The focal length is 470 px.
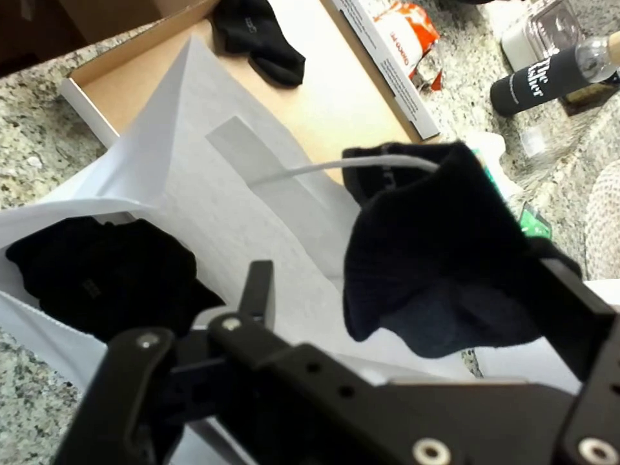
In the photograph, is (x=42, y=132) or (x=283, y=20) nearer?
(x=42, y=132)

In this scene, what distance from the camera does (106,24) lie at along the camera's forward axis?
1.120 meters

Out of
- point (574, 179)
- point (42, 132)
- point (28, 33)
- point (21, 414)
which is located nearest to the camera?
point (21, 414)

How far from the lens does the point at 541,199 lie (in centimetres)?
71.4

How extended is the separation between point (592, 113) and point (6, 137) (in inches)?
38.76

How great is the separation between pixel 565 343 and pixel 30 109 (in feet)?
1.627

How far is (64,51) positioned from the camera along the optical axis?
1230 mm

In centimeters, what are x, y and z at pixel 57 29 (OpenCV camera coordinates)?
(-64.9, -52.2, 123.0)

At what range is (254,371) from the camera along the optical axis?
0.317 feet

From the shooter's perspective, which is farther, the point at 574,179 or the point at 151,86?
the point at 574,179

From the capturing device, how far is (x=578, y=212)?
2.486ft

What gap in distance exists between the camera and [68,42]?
1239 mm

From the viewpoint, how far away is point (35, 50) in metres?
1.197

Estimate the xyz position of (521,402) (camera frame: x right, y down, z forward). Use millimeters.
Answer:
(41, 33, 92)

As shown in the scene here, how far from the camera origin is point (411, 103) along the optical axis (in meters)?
0.702

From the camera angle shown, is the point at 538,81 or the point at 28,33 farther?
the point at 28,33

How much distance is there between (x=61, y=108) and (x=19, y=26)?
0.937 metres

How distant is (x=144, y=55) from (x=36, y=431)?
1.282 feet

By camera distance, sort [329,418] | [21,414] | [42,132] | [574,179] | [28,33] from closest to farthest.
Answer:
[329,418], [21,414], [42,132], [574,179], [28,33]

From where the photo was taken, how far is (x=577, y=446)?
71mm

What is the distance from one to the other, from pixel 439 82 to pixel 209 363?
30.37 inches

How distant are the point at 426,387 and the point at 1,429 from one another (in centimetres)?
45.4

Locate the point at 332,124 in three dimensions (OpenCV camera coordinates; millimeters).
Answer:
(32, -149, 653)
